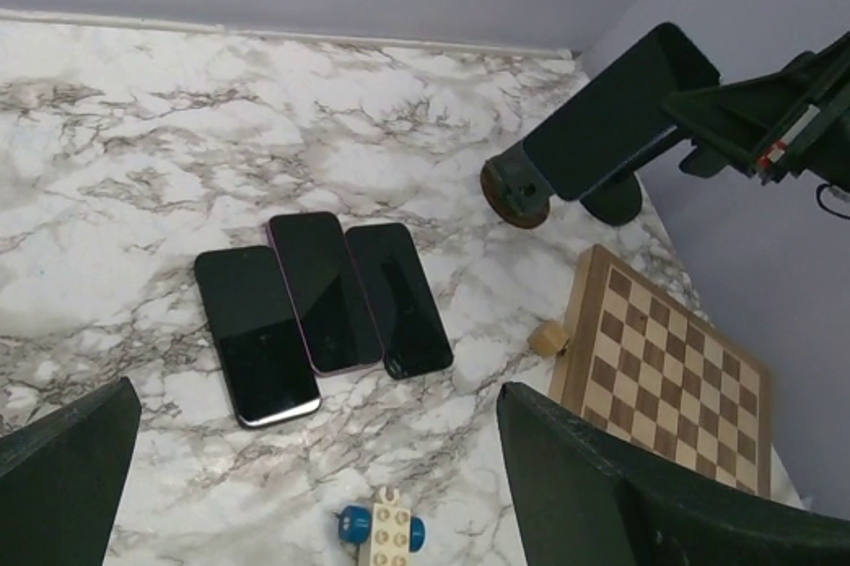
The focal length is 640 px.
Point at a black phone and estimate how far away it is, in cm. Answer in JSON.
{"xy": [308, 241], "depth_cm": 55.7}
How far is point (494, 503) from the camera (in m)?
0.551
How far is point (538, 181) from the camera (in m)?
0.662
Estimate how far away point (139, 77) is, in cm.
55.7
